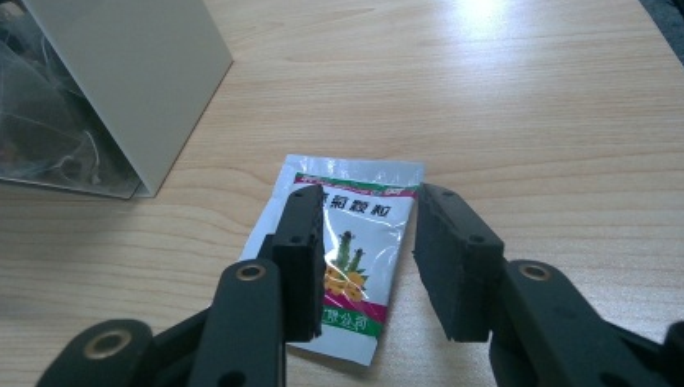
Depth-wise, which is further back, pixel (637, 159) or pixel (317, 120)?
a. pixel (637, 159)
b. pixel (317, 120)
=> b
Depth-wise, which is further back, the small printed packet at (342, 250) or pixel (469, 346)?
a. the small printed packet at (342, 250)
b. pixel (469, 346)
=> a
Depth-wise, which is further back, pixel (274, 197) or pixel (499, 199)?
a. pixel (499, 199)
b. pixel (274, 197)
=> b
Depth-wise, which is further back, pixel (542, 72) or pixel (647, 120)?
a. pixel (647, 120)
b. pixel (542, 72)
=> b
How far does the small printed packet at (342, 250) sit from pixel (542, 72)?
a. 13.8 cm
b. 6.7 cm
=> a
How far off is pixel (499, 199) from pixel (274, 197)?
a. 19.0 cm
b. 10.0 cm
=> b
